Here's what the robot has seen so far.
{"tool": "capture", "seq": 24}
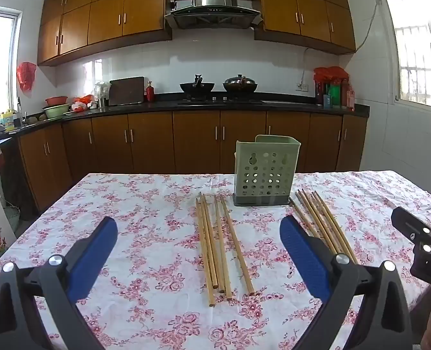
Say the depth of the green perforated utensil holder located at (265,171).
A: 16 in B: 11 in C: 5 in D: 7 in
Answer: A: 16 in
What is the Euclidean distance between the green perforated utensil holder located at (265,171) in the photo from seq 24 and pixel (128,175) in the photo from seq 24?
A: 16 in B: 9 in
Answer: A: 16 in
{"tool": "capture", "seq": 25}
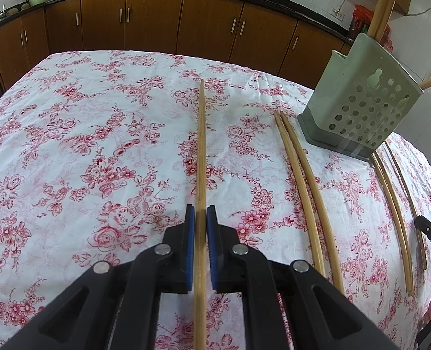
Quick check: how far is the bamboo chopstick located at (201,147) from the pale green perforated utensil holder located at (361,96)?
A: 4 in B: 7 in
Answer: B: 7 in
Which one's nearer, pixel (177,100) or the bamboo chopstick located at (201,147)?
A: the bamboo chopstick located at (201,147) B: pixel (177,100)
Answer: A: the bamboo chopstick located at (201,147)
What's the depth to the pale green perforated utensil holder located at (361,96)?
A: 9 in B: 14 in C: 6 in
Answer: C: 6 in
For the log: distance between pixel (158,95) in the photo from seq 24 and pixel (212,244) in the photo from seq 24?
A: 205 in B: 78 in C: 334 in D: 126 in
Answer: B: 78 in
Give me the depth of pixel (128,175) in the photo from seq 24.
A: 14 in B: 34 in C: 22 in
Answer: C: 22 in
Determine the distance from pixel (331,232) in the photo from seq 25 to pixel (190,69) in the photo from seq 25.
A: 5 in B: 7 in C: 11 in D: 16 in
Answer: C: 11 in
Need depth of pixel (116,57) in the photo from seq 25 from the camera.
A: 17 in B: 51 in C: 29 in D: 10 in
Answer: D: 10 in
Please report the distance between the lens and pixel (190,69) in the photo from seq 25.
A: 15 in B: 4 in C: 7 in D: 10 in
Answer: D: 10 in
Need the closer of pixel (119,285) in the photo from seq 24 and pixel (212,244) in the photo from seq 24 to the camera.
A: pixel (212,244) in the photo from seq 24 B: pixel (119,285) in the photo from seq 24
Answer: B: pixel (119,285) in the photo from seq 24
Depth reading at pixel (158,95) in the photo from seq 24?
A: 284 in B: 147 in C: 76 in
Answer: C: 76 in
